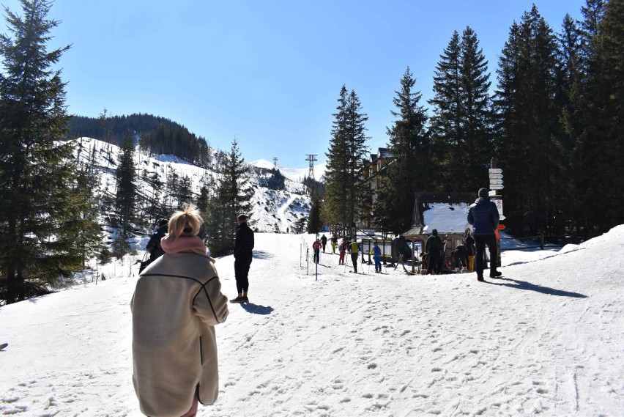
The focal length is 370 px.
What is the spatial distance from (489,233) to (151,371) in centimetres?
844

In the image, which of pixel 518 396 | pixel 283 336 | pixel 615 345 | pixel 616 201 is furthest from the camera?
pixel 616 201

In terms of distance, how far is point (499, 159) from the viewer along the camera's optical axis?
38.8 metres

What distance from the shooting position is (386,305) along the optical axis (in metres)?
7.67

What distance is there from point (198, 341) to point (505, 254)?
85.5 feet

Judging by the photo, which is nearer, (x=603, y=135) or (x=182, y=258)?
(x=182, y=258)

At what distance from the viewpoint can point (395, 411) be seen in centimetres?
388

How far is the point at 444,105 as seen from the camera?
42219mm

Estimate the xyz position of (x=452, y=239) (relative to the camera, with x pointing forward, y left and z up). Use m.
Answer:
(25.45, -9.69, -2.12)

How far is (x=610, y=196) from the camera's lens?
26.7 metres

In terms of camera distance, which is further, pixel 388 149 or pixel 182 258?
pixel 388 149

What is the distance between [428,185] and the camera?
41.5 m

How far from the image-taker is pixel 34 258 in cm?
1706

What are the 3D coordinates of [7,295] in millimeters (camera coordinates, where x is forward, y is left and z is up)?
(16625, 13731, -3933)

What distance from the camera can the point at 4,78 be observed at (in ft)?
60.2

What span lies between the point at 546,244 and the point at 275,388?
106 feet

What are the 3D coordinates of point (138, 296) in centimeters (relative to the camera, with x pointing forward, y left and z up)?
(246, 116, -59)

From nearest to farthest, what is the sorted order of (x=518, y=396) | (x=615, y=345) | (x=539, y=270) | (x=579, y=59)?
(x=518, y=396)
(x=615, y=345)
(x=539, y=270)
(x=579, y=59)

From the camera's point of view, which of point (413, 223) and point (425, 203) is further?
point (413, 223)

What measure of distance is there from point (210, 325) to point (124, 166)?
6620 centimetres

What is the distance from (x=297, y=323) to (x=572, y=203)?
1190 inches

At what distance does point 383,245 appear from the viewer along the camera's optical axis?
27922 millimetres

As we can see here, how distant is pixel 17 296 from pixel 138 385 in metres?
19.3
